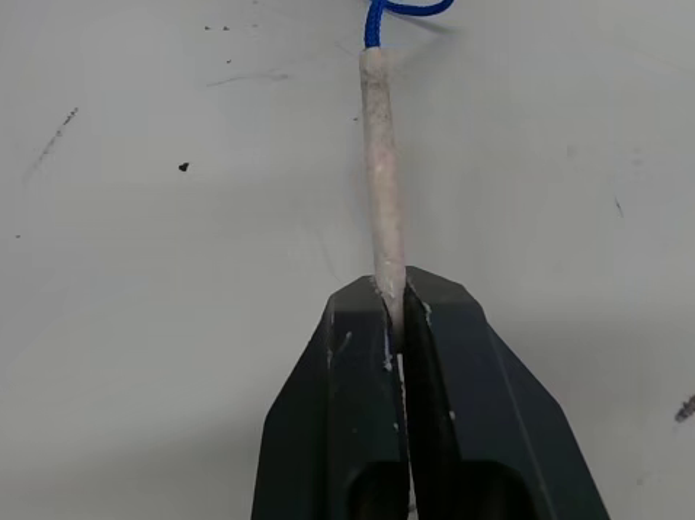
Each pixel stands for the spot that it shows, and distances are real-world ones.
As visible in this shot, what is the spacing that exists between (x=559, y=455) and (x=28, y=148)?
0.464ft

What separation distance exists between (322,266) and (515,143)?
57mm

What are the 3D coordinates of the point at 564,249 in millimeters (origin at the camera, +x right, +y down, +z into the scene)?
(49, -3, 130)

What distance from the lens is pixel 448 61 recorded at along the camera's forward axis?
0.146 m

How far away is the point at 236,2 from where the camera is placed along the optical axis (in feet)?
0.520

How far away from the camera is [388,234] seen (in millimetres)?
92

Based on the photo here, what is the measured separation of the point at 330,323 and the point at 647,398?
0.081m

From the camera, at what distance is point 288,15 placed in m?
0.155

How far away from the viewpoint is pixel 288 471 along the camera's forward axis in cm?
6.3

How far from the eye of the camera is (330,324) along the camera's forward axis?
0.075 meters

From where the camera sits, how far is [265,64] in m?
0.150

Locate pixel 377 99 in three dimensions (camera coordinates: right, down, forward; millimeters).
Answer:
(5, -28, 100)

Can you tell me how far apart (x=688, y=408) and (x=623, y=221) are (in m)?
0.043

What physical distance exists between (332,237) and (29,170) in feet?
0.261

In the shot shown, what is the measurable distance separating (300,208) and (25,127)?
0.257 ft

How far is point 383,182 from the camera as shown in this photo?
96 millimetres

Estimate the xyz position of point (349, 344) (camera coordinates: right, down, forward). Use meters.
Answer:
(0.000, 0.010, 0.071)

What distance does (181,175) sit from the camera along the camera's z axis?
0.138 metres
